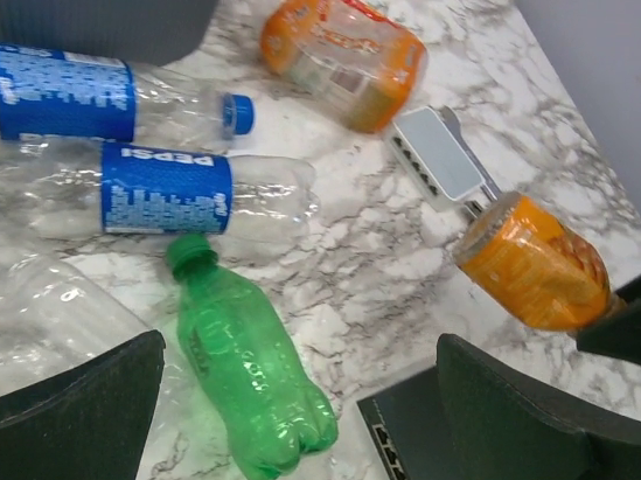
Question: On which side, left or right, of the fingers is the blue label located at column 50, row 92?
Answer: left

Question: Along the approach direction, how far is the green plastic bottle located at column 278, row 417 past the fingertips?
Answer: 19 mm

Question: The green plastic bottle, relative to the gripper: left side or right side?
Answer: left

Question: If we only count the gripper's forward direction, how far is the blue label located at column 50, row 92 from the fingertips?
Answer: 175 mm

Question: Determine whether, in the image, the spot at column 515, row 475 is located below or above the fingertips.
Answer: below

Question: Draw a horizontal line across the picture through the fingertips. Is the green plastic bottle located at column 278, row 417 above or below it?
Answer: below

